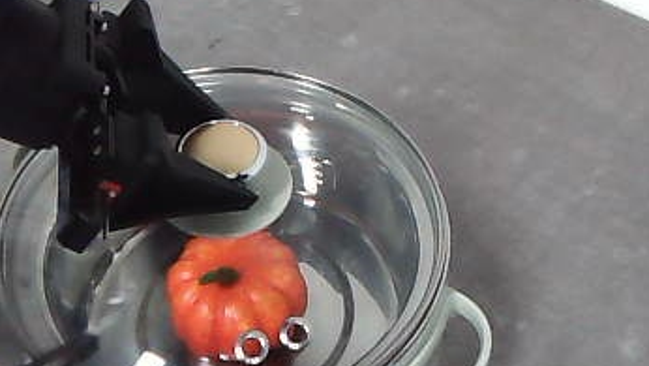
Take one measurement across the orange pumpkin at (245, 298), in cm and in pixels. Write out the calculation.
Real span ≈ 7.9 cm
Endpoints: (169, 307), (307, 292)
Span in the image = √((307 − 169)² + (307 − 292)²) = 139 px
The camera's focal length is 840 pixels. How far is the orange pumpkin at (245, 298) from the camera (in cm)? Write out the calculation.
Depth = focal length × real span ÷ span in the image = 840 × 7.9 ÷ 139 = 47.7 cm
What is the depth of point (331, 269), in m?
0.571
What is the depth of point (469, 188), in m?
0.671
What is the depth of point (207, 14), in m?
0.778
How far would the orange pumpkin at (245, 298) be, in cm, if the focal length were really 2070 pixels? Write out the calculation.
Depth = focal length × real span ÷ span in the image = 2070 × 7.9 ÷ 139 = 117.6 cm
